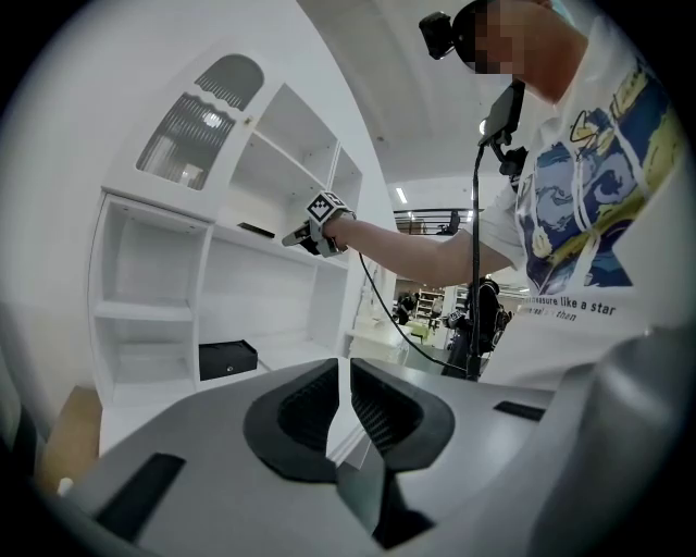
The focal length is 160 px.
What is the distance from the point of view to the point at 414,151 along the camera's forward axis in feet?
13.013

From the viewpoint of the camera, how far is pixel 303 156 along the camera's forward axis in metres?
0.790

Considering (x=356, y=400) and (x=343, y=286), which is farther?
(x=343, y=286)

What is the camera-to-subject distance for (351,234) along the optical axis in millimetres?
399

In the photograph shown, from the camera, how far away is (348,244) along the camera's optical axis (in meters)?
0.417

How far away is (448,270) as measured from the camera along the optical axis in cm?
32.0

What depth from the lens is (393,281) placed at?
2396 mm

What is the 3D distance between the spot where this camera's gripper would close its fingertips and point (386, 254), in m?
0.300

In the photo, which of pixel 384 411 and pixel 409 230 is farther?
pixel 409 230

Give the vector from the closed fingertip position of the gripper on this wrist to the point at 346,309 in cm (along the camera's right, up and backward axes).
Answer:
(-1.6, -21.6, -124.9)

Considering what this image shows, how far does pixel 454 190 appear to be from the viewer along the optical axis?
427.1cm

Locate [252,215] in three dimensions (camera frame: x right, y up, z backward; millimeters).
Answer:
(-410, 268, -633)

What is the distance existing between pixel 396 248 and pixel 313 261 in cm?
54.4

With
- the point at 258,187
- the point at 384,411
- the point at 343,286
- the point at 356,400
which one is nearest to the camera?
the point at 384,411

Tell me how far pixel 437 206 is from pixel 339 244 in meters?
5.648

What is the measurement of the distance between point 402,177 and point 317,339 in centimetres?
558.0

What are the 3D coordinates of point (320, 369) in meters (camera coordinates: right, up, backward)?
(-0.016, -0.054, -0.089)

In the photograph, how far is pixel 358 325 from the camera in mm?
1535

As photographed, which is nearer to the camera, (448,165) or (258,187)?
(258,187)

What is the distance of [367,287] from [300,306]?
0.835m

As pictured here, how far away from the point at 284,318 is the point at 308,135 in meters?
0.962

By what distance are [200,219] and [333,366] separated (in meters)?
0.461

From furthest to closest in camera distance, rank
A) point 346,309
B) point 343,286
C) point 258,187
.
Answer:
point 346,309, point 343,286, point 258,187

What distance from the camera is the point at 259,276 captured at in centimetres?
69.5

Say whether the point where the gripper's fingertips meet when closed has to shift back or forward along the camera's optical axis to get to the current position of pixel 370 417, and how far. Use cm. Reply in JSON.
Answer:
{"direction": "back", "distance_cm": 3.0}

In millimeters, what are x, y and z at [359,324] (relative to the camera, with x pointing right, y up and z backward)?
(116, -456, -1539)

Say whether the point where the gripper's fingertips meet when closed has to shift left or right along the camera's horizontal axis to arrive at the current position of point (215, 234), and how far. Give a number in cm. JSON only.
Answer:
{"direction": "left", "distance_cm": 45.3}
